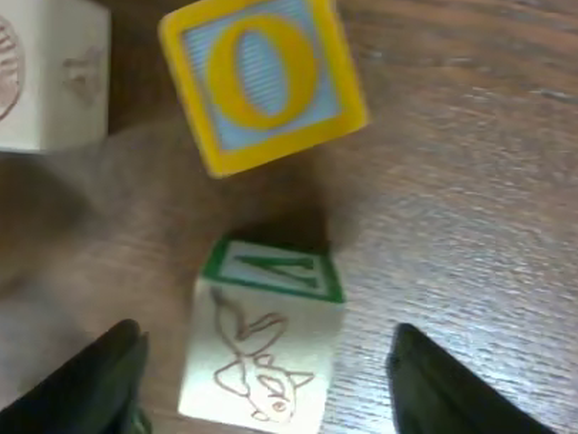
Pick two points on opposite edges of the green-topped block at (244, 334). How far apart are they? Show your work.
Actual size: about 2.8 cm
Edge pixels: (192, 325), (333, 349)
Size in the image = sqrt((333 - 192)^2 + (349 - 325)^2) = 143 px
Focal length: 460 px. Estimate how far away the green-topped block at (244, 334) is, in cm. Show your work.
Distance from the camera = focal length * actual size / size in the image = 460 * 2.8 / 143 = 9.0 cm
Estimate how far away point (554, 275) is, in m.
0.117
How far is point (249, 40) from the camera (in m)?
0.080
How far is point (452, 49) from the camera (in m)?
0.109
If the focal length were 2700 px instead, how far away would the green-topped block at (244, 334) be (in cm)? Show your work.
Distance from the camera = focal length * actual size / size in the image = 2700 * 2.8 / 143 = 52.9 cm
